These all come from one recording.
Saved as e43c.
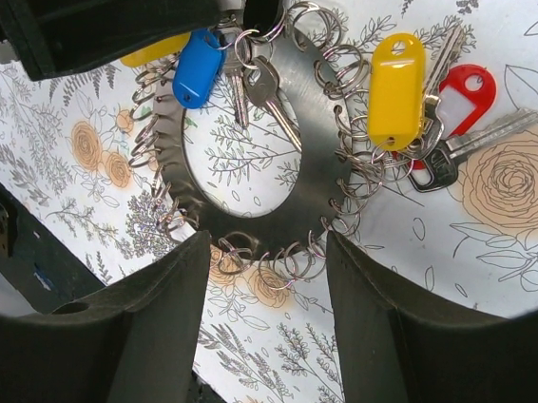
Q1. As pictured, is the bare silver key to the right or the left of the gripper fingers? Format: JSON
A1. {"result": "right"}

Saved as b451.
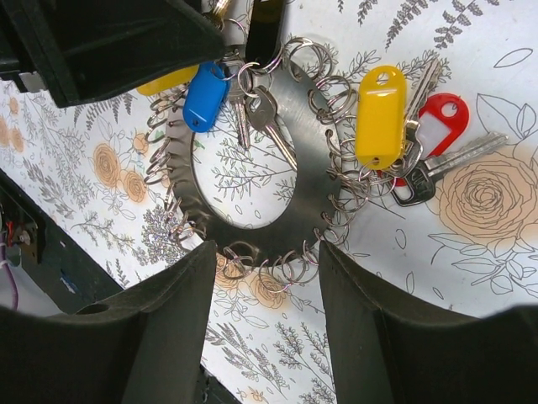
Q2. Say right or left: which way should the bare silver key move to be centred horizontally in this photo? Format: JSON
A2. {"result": "left"}

